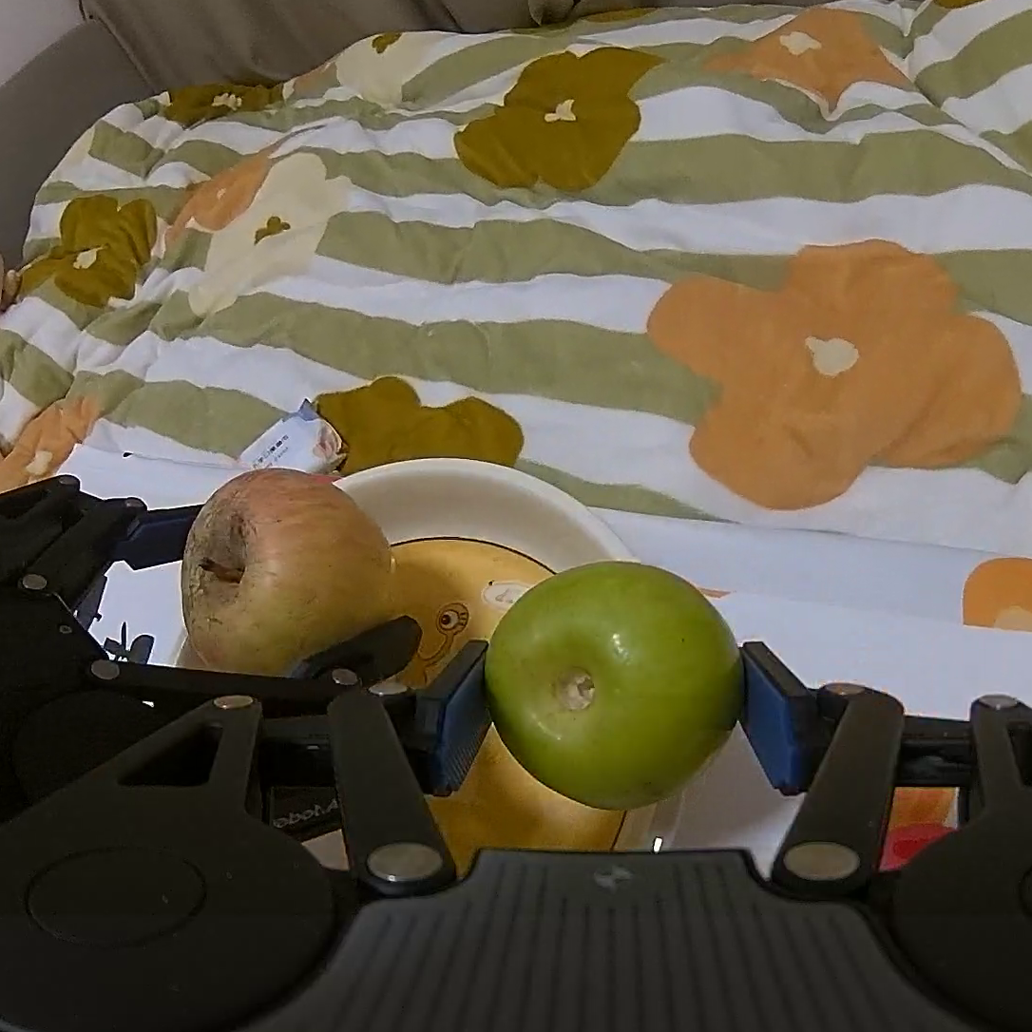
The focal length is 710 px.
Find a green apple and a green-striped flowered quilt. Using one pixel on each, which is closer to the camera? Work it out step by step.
Green apple: pixel (614, 684), depth ≈ 11.4 cm
Green-striped flowered quilt: pixel (695, 285), depth ≈ 57.3 cm
Compare the depths: 11.4 < 57.3
Closer: green apple
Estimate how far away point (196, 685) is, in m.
0.14
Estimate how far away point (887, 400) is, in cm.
47.1
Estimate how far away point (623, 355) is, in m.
0.54
